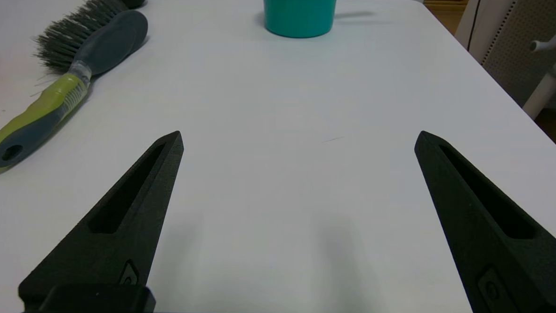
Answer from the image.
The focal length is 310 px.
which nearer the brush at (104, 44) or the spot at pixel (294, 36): The brush at (104, 44)
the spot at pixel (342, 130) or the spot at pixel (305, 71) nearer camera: The spot at pixel (342, 130)
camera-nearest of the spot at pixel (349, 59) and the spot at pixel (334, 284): The spot at pixel (334, 284)
